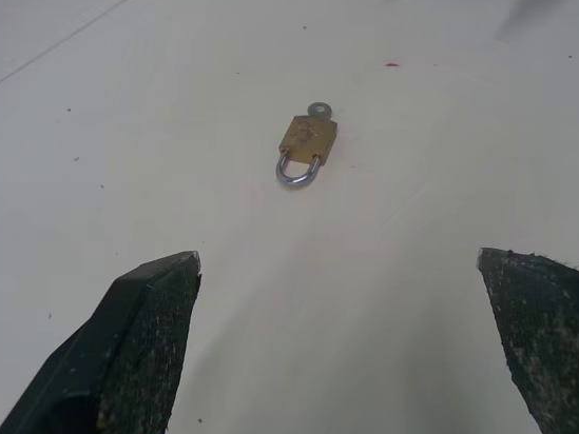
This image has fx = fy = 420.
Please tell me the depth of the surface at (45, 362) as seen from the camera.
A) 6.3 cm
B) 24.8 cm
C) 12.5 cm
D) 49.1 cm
A) 6.3 cm
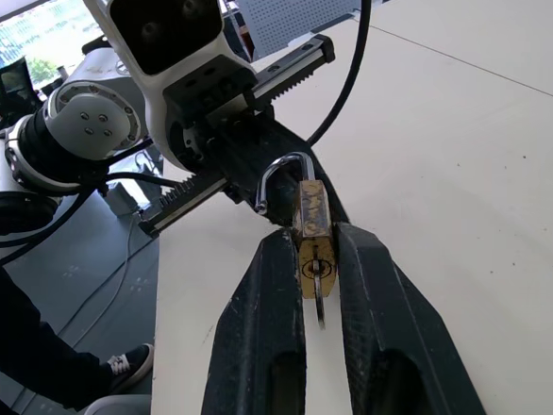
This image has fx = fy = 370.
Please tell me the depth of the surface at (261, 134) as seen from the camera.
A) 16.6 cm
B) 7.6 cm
A) 16.6 cm
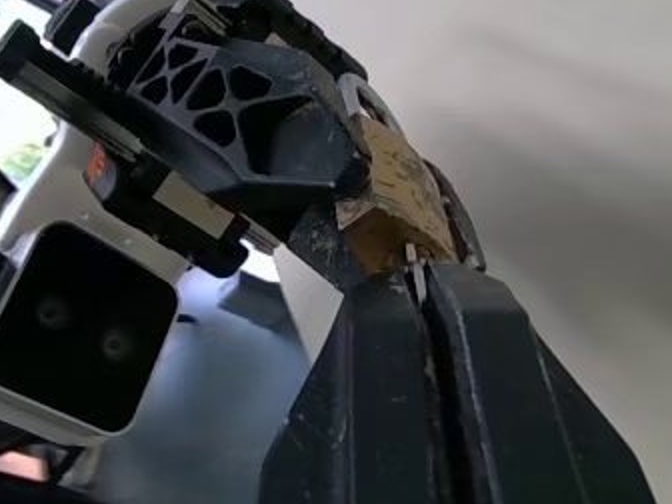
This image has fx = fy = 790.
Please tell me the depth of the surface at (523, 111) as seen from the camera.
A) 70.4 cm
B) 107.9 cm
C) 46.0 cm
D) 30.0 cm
D) 30.0 cm
